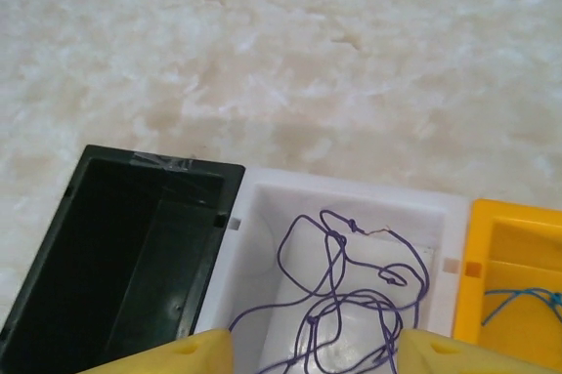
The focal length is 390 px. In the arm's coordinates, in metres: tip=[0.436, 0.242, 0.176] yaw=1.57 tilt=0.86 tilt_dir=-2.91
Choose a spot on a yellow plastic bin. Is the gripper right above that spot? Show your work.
Yellow plastic bin: at (522, 247)
Spot straight below the gripper: (379, 352)
Offset right in the image ≈ 0.082 m
Offset up in the image ≈ 0.050 m
Image right, in the arm's axes = (cos(yaw), sin(yaw)) = (cos(1.57), sin(1.57)) = (0.001, 1.000)
Image up, in the arm's axes = (-sin(yaw), cos(yaw)) = (-1.000, 0.001)
Move = offset right × image right + offset up × image up = 0.082 × (0.001, 1.000) + 0.050 × (-1.000, 0.001) = (-0.050, 0.082) m
Goal = tip + move = (0.436, 0.242) + (-0.050, 0.082) = (0.386, 0.324) m
Distance to move = √((-0.050)² + 0.082²) = 0.096 m
Lined up (within 0.02 m)? 0.096 ≥ 0.02, so no
